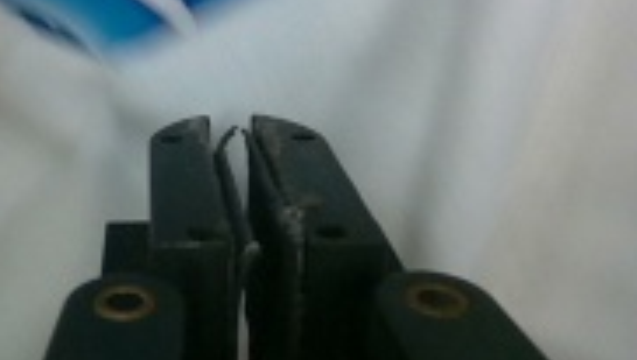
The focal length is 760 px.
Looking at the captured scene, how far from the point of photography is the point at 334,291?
0.260 ft

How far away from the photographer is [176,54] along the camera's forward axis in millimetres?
116

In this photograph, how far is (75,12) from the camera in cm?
11.2

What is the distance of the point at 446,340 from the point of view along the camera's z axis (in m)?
0.07

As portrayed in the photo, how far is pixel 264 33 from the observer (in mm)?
118

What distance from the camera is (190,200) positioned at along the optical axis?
86 millimetres

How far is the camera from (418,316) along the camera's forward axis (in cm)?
7.1

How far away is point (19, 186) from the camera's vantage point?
0.12 metres

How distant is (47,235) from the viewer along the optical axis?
11.7 cm
